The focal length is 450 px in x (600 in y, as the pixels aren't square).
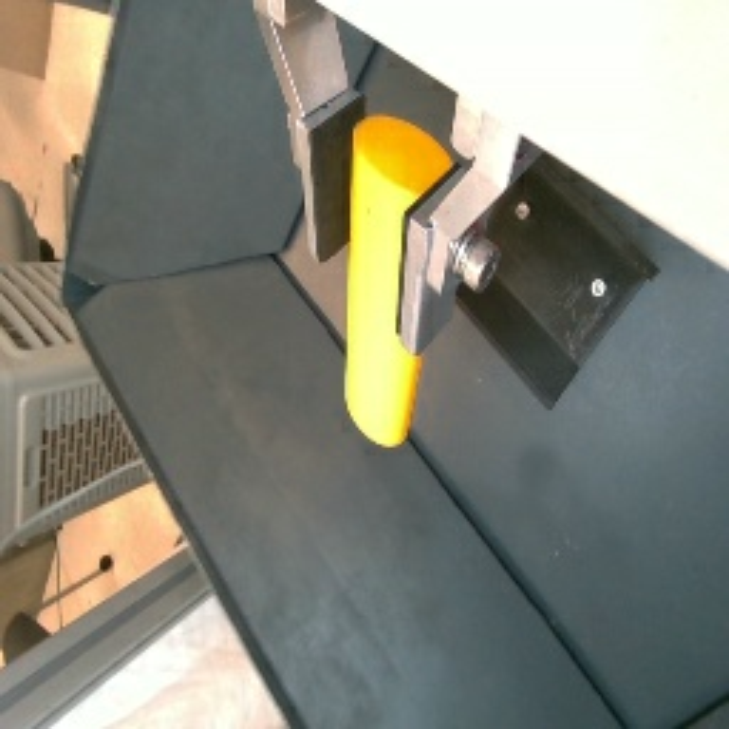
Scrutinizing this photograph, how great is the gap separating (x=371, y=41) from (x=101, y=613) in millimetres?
464

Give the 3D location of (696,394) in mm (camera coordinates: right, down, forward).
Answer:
(254, 17, 329)

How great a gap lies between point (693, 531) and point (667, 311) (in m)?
0.129

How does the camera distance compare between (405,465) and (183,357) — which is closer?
(405,465)

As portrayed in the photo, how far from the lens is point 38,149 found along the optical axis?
89.28 inches

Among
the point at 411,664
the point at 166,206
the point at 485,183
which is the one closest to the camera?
the point at 485,183

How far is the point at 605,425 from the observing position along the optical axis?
0.363m

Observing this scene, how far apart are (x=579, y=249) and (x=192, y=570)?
1.403 ft

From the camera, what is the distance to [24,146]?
7.694 feet

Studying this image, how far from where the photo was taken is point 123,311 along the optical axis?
0.498 meters

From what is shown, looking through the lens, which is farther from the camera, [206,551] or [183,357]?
[183,357]

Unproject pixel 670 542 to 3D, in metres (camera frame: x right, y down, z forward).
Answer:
(0.249, 0.106, 0.348)

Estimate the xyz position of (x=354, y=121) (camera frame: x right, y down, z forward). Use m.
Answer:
(-0.001, -0.054, 0.130)

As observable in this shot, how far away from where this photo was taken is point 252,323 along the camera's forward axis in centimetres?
49.1

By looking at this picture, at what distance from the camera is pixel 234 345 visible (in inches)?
18.98

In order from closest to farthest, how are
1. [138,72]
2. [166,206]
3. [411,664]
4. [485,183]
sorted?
[485,183], [411,664], [138,72], [166,206]

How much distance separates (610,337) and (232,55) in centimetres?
38.4

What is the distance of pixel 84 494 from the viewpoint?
0.943 m

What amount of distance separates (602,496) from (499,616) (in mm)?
120

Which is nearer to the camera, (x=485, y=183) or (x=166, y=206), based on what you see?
(x=485, y=183)

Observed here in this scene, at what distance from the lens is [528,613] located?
15.73 inches

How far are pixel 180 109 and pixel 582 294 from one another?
1.282ft

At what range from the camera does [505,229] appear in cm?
37.9
